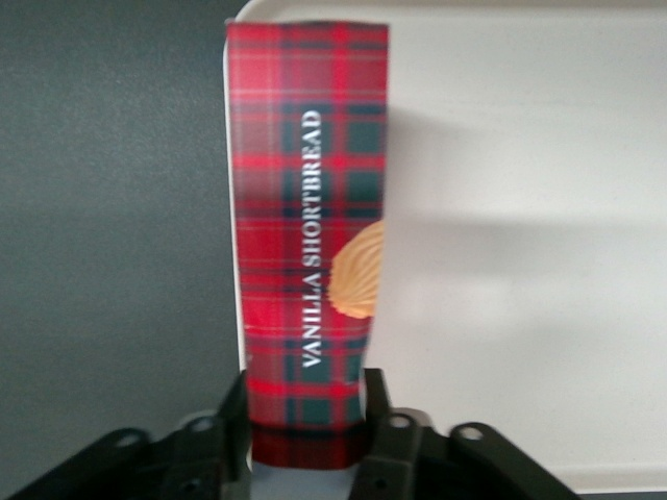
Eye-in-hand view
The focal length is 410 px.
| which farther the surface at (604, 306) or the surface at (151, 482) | surface at (604, 306) |
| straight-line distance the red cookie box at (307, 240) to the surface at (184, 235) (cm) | 12 |
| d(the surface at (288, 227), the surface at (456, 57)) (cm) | 15 |
